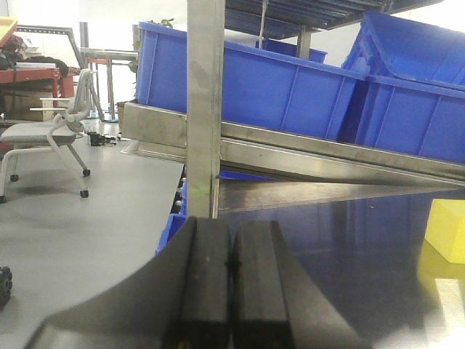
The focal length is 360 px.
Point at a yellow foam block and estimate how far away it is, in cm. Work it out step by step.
Position in the image: (445, 235)
Edge pixels: (445, 199), (445, 257)
Size in the image = 257 - 199 = 58 px
Physical size: about 7.3 cm
Distance = focal length * physical size / size in the image = 360 * 7.3 / 58 = 45.3 cm
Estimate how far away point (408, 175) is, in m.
0.72
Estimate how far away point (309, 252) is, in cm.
42.8
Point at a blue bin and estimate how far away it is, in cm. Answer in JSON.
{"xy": [273, 91], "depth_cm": 74.4}
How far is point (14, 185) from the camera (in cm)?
262.0
